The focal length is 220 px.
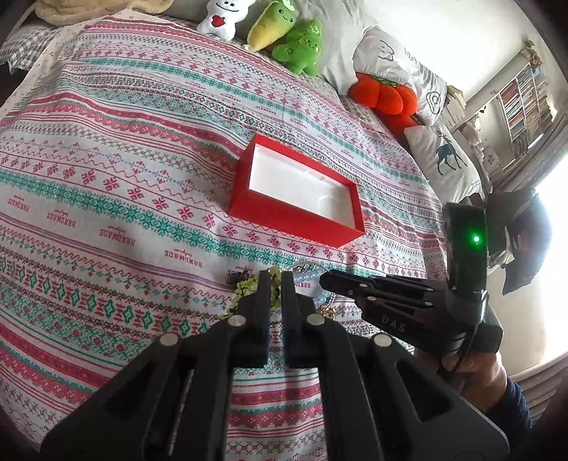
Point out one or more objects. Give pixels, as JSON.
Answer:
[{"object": "green bead bracelet", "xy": [245, 287]}]

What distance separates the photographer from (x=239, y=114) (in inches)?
12.39

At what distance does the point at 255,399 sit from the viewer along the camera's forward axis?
15.7cm

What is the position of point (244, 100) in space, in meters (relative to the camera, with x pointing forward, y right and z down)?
(0.357, -0.056, -0.227)

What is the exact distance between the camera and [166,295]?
172 mm

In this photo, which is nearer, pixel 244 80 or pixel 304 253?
pixel 304 253

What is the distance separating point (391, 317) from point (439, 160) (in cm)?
88.2

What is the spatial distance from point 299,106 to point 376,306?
0.410m

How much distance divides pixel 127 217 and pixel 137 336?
0.107 m

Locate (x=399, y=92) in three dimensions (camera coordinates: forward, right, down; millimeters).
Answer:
(683, 522, -550)

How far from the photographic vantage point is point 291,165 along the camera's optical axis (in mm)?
288

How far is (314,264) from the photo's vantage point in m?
0.282

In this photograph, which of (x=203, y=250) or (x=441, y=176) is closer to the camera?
(x=203, y=250)

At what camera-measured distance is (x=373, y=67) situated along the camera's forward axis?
69.9cm

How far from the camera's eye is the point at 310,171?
0.990ft

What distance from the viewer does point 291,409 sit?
6.43 inches

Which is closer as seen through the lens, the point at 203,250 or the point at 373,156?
the point at 203,250

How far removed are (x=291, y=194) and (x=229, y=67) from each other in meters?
0.308
